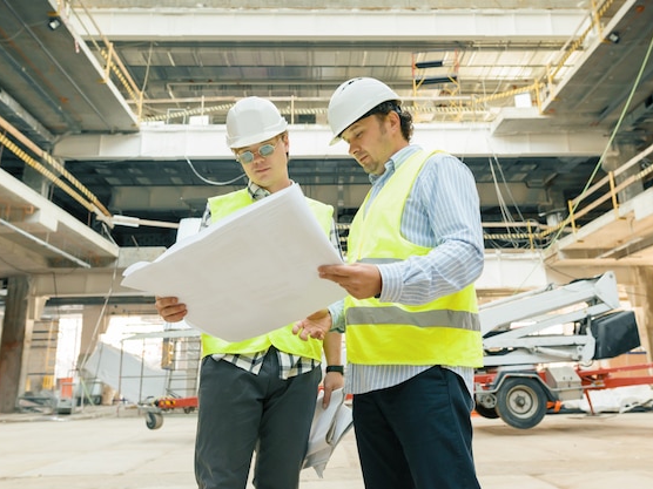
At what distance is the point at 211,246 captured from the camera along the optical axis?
1193mm

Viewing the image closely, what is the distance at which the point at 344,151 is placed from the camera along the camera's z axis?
41.1ft

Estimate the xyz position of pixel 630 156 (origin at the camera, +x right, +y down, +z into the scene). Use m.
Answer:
(7.50, -2.18, 12.88)

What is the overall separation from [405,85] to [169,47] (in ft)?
25.4

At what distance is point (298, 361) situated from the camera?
173 cm

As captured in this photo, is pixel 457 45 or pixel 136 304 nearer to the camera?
pixel 457 45

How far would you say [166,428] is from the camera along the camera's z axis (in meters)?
9.41

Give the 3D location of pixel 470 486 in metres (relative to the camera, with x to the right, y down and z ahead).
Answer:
(0.35, 0.59, 1.26)

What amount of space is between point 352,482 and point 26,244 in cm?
1308

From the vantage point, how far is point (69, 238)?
13.2m

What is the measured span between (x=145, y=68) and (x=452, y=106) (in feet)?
32.1

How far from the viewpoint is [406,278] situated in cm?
120

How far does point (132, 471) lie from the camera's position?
14.7 feet

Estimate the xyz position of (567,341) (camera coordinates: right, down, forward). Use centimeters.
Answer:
(354, 143, 762)

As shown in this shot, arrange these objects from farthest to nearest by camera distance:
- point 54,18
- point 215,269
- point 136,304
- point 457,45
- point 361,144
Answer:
point 136,304
point 457,45
point 54,18
point 361,144
point 215,269

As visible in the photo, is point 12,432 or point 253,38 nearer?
point 12,432

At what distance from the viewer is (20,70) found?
1043 centimetres

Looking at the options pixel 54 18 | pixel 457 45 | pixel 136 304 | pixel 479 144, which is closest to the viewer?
pixel 54 18

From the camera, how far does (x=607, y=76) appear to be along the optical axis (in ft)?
35.7

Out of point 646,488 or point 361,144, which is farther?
point 646,488

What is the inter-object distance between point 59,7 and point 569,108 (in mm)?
10867

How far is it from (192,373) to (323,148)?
825 centimetres

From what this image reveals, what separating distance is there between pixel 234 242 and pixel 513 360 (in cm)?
748
